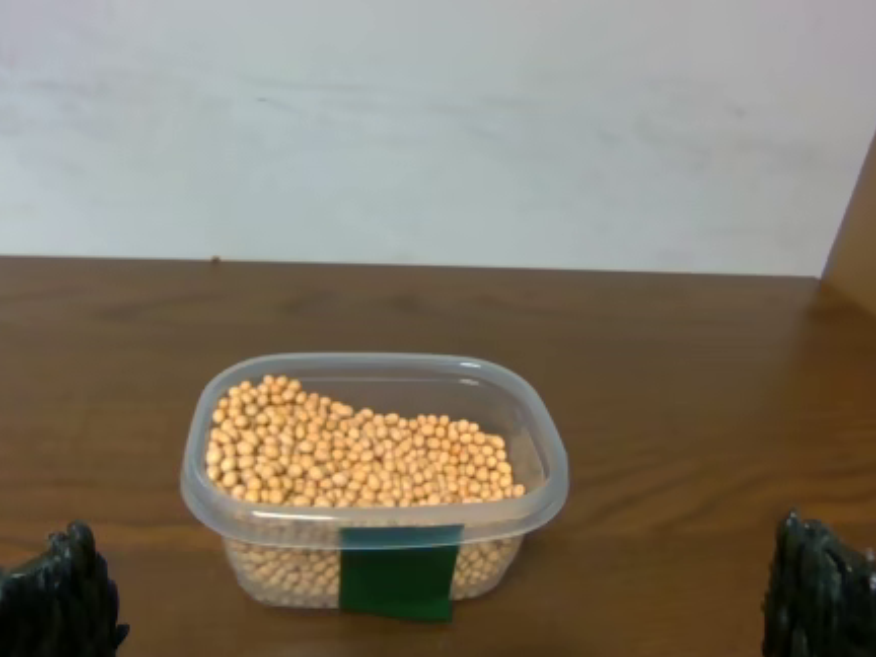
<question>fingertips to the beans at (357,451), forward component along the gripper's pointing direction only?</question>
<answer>Around 184 mm</answer>
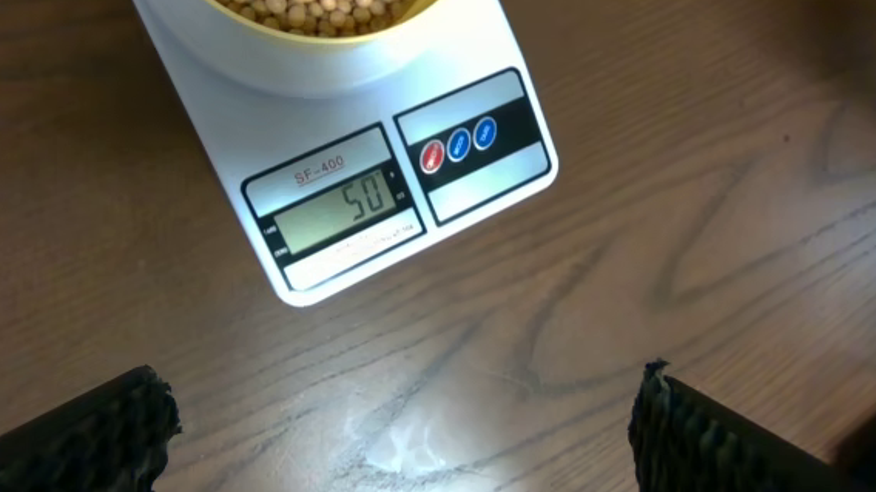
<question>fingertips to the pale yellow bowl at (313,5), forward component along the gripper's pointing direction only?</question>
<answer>Around 132 mm</answer>
